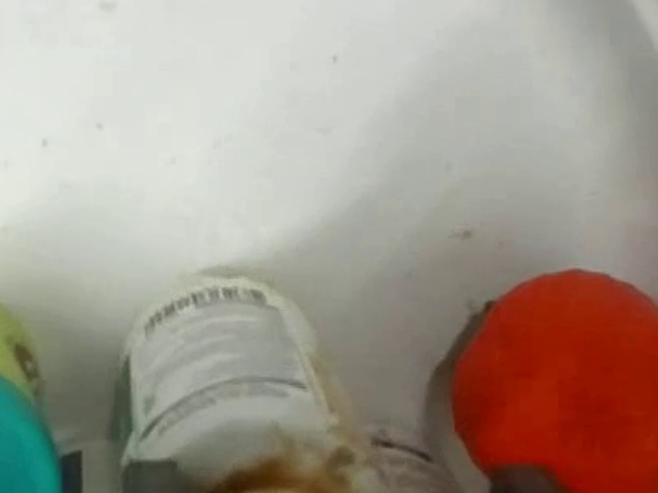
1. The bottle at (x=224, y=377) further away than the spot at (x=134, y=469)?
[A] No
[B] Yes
B
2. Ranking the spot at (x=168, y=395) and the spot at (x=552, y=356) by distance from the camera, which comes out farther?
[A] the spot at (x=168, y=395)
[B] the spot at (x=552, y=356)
B
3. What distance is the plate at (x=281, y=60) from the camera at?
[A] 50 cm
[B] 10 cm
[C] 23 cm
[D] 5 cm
C
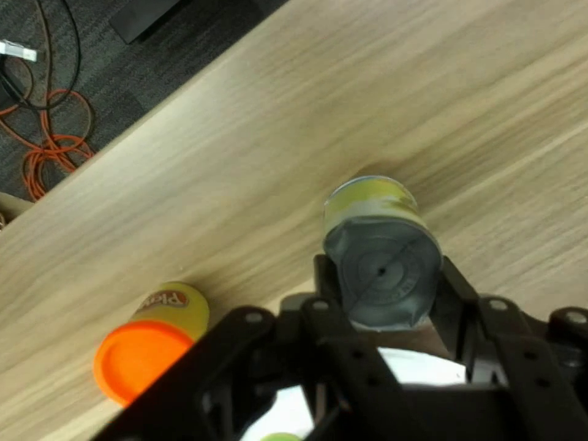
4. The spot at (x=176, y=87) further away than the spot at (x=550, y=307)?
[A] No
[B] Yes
B
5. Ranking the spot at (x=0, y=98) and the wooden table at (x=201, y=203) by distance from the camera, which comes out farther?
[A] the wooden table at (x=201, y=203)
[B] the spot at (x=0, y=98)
B
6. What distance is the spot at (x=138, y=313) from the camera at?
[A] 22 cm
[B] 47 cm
A
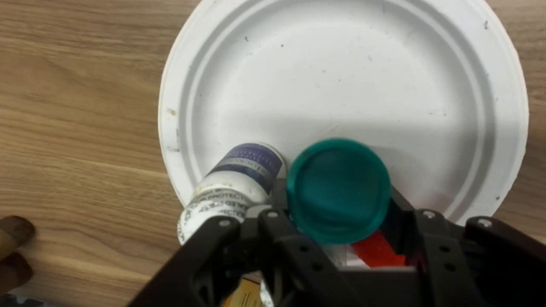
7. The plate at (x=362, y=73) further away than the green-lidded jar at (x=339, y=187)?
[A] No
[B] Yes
B
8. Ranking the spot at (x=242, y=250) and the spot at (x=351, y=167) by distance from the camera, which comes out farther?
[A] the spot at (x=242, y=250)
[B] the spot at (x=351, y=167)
B
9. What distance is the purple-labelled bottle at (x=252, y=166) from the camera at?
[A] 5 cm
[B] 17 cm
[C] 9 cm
B
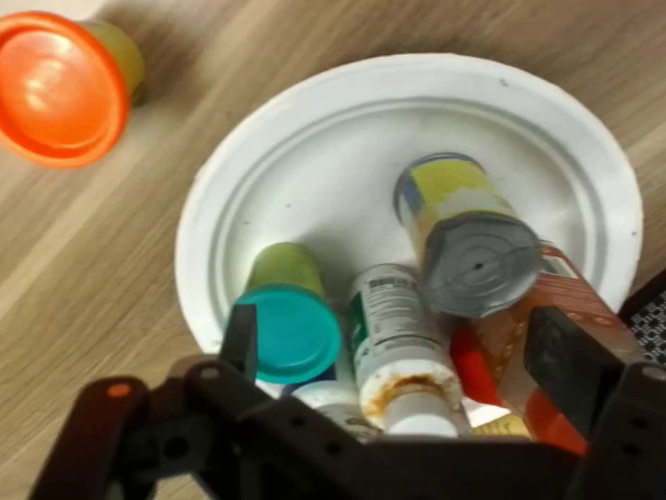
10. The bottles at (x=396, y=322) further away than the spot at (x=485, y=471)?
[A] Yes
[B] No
A
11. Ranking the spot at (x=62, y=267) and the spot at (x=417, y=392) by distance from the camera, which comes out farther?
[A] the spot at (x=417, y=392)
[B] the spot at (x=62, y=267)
B
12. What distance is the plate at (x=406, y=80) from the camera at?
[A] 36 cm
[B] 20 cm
B
